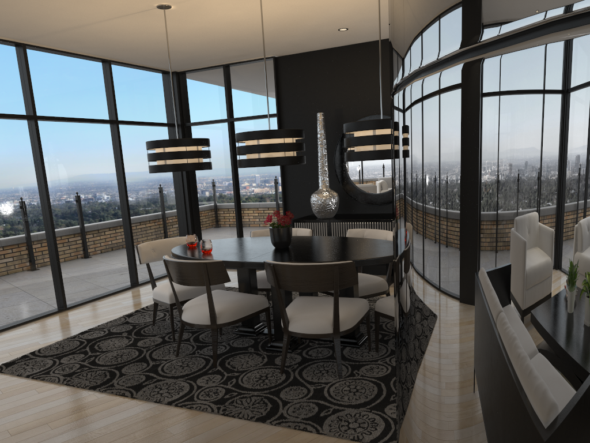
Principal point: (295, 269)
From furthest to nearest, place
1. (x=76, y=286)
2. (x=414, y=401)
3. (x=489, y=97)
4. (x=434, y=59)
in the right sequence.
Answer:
1. (x=76, y=286)
2. (x=414, y=401)
3. (x=434, y=59)
4. (x=489, y=97)

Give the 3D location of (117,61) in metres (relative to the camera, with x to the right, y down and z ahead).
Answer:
(-2.12, -2.48, 6.06)

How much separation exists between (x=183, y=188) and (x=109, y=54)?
6.70ft

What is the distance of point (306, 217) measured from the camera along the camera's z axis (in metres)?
6.22

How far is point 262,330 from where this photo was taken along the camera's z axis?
438 centimetres

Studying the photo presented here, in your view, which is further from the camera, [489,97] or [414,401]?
[414,401]

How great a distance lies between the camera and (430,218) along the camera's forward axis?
1.07 feet

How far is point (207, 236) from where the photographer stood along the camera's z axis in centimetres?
738

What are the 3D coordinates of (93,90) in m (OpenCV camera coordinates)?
(-2.31, -2.05, 5.83)

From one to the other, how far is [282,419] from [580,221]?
2806 millimetres

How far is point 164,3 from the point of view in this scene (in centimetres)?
406

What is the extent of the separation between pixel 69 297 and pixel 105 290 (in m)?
0.51

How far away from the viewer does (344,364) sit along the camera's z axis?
3594 millimetres

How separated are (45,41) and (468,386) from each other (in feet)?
19.0

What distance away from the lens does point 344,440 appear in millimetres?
2655

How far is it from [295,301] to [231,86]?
4.06 metres

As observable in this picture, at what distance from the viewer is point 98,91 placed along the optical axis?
19.3 feet

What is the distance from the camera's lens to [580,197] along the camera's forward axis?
221mm

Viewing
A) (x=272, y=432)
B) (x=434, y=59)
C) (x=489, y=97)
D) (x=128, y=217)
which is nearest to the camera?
(x=489, y=97)

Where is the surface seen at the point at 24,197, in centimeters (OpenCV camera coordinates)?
(-273, -73, 513)

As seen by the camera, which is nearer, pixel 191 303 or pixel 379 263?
pixel 379 263

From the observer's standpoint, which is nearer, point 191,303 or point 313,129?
point 191,303

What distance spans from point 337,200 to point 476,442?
5772mm
